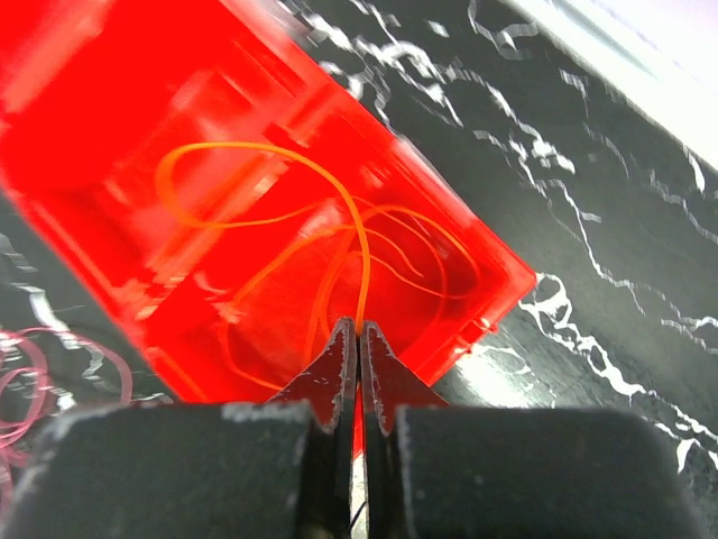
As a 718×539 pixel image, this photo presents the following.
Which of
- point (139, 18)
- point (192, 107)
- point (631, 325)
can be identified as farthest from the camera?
point (192, 107)

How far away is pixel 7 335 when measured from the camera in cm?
30.3

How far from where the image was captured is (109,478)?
0.031 m

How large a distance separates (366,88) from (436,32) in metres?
0.054

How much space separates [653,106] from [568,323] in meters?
0.131

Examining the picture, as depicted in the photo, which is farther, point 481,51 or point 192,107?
point 192,107

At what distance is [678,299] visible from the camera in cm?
23.9

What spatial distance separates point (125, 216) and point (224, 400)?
144mm

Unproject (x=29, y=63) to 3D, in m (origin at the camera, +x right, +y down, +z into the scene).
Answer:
(-0.163, -0.103, 0.212)

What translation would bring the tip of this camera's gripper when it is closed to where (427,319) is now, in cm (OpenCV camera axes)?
(3.9, 0.7, 10.5)

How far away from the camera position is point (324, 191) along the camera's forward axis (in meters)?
0.249

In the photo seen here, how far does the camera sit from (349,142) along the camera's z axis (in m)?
0.204

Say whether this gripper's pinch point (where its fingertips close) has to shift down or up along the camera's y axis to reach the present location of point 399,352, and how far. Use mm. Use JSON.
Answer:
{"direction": "down", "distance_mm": 26}

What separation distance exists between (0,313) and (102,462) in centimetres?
36.1

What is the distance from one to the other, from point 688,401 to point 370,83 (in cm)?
25.6

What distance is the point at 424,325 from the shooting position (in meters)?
0.254

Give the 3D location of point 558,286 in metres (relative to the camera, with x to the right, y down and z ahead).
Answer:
(0.111, 0.007, 0.249)

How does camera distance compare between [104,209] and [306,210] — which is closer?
[306,210]

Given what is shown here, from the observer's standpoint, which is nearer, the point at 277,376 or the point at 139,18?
the point at 139,18

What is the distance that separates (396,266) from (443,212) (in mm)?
81

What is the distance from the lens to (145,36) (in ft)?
0.744

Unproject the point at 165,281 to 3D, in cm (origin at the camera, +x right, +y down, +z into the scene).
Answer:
(-9.0, 0.3, 20.0)

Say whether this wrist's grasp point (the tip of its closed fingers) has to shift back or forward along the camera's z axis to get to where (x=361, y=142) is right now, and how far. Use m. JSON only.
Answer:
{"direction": "forward", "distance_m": 0.046}

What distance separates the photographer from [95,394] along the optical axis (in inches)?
11.47

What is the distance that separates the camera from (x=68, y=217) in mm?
257

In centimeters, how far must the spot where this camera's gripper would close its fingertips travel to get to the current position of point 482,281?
8.0

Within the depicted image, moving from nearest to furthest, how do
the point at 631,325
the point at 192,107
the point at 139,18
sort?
the point at 139,18 < the point at 631,325 < the point at 192,107
